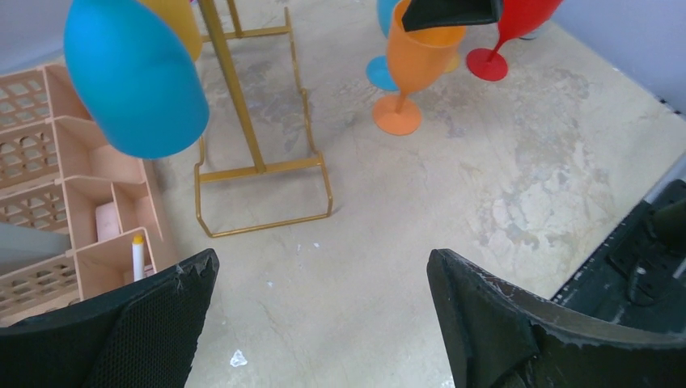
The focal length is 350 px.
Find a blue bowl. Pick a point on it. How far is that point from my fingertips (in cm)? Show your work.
Where the fingertips would meet: at (329, 256), depth ≈ 14.8 cm
Blue bowl: at (133, 81), depth ≈ 21.3 cm
Ahead = object depth - fingertip depth = 21.3 - 14.8 = 6.5 cm
Right of the fingertips ≈ -12.5 cm
Down from the fingertips ≈ -9.7 cm
Straight-line distance = √(ahead² + right² + down²) = √(6.5² + (-12.5)² + (-9.7)²) = 17.1 cm
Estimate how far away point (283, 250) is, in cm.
42.2
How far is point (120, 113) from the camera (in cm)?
22.4
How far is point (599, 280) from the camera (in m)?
0.440
